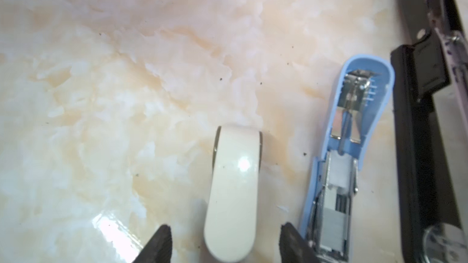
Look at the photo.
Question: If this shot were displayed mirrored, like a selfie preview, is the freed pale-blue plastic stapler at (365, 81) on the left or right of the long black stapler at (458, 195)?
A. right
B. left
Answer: A.

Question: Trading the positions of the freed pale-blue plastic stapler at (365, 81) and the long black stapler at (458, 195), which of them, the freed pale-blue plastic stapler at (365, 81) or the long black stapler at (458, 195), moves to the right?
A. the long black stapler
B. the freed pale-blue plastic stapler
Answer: B.

